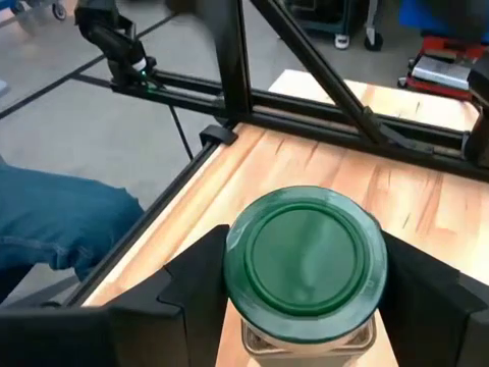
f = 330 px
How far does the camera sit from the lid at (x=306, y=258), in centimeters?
8 centimeters

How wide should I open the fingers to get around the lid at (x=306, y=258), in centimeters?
4 centimeters

